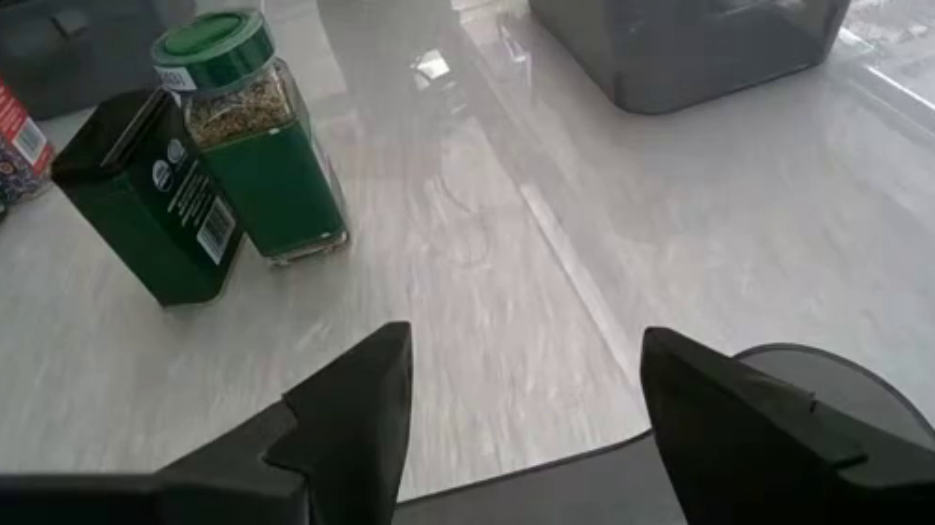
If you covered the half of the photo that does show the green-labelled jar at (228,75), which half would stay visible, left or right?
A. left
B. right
B
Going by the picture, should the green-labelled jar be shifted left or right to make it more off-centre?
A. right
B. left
B
